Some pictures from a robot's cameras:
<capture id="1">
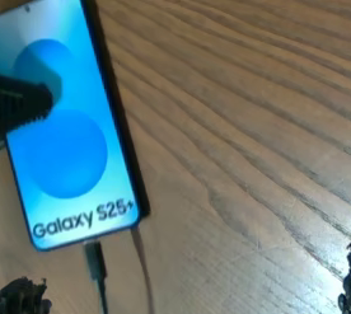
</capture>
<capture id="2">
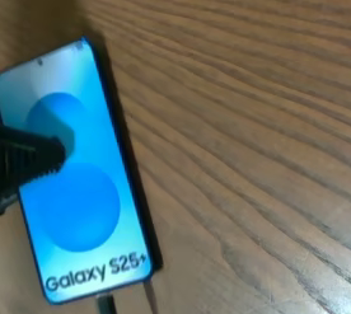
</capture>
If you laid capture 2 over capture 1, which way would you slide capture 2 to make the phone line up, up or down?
up
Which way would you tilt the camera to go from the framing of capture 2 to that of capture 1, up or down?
down
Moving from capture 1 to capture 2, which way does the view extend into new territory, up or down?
up
